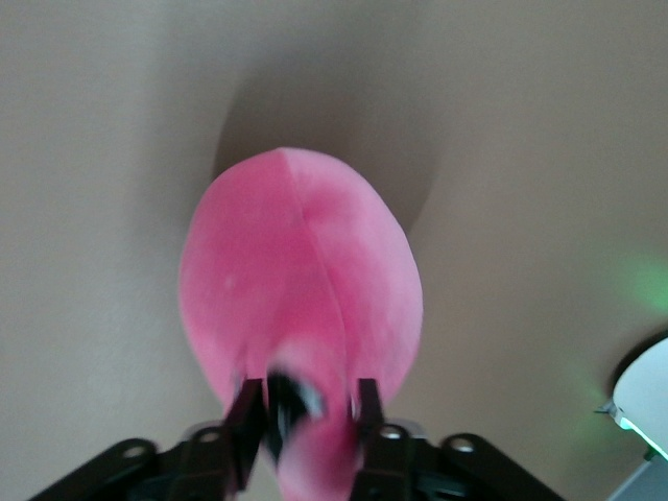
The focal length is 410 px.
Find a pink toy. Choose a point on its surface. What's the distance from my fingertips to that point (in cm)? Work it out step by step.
Where the fingertips would meet: at (310, 399), depth ≈ 16.4 cm
Pink toy: at (300, 286), depth ≈ 17.0 cm
Ahead = object depth − fingertip depth = 17.0 − 16.4 = 0.6 cm
Right of the fingertips ≈ -0.5 cm
Down from the fingertips ≈ -4.5 cm
Straight-line distance = √(ahead² + right² + down²) = √(0.6² + (-0.5)² + (-4.5)²) = 4.6 cm
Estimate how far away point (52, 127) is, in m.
0.238
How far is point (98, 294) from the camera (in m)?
0.298
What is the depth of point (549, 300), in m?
0.411
